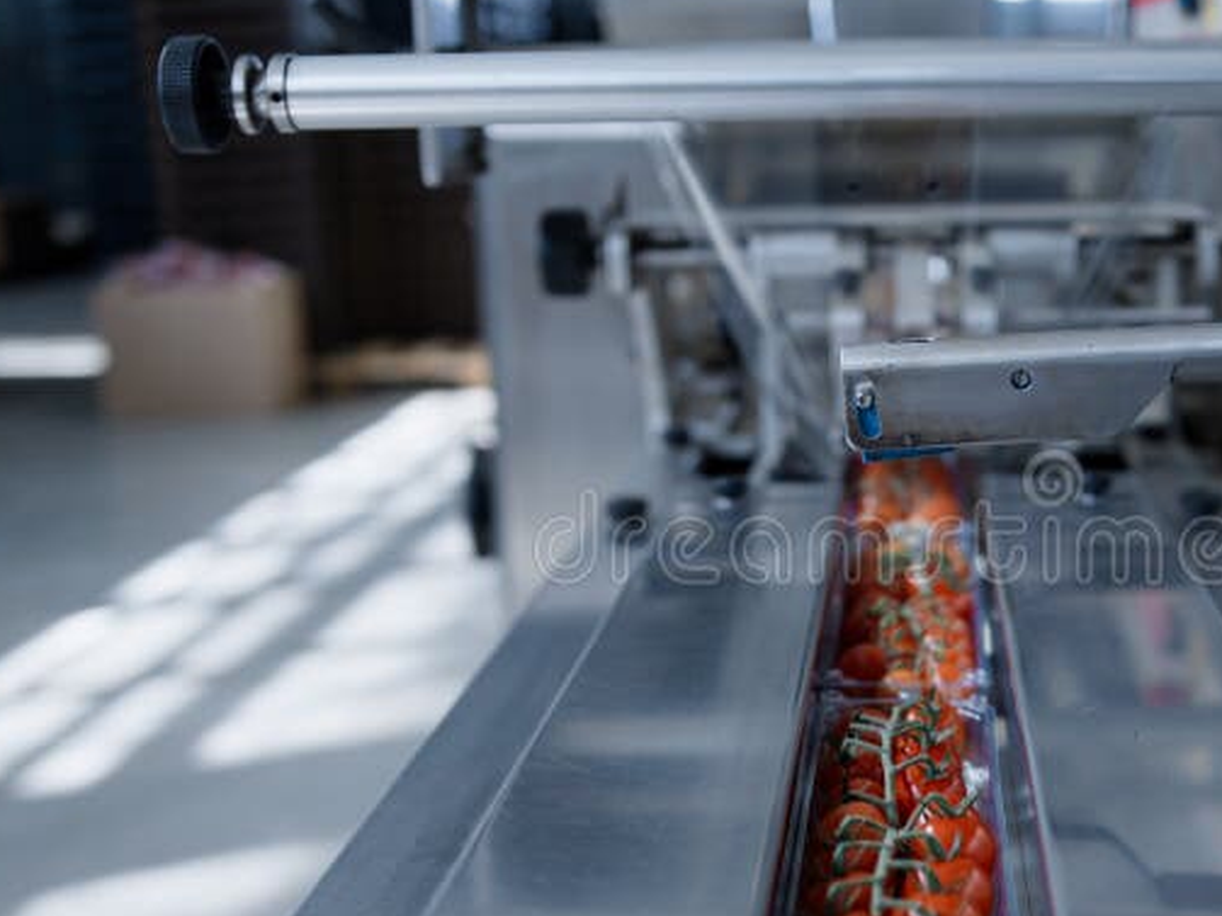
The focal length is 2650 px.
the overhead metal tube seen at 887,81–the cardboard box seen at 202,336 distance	3.8 m
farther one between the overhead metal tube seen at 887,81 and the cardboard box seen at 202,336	the cardboard box
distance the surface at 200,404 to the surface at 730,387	3.0 m
